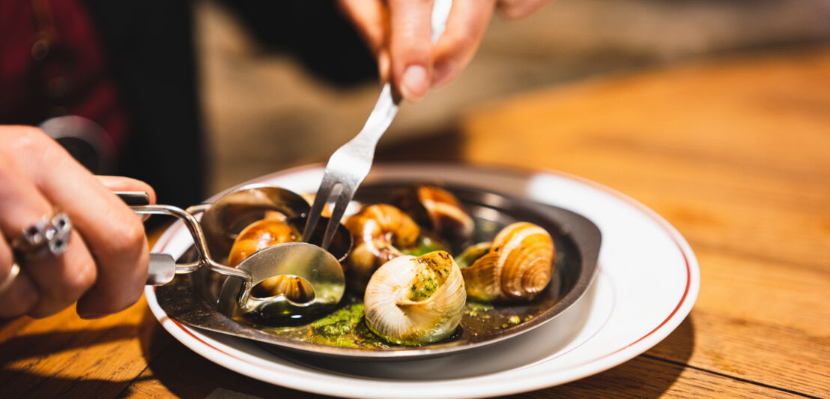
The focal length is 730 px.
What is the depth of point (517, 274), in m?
0.278
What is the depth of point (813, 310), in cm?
31.2
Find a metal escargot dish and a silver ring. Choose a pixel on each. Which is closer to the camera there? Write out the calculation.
Metal escargot dish: at (398, 271), depth ≈ 26.0 cm
Silver ring: at (43, 238), depth ≈ 20.7 cm
Comparison: 20.7 < 26.0
Answer: silver ring
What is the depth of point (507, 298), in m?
0.282
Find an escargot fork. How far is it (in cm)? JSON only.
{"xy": [350, 168], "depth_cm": 29.4}
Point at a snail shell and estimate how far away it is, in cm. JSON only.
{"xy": [415, 298], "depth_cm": 25.5}
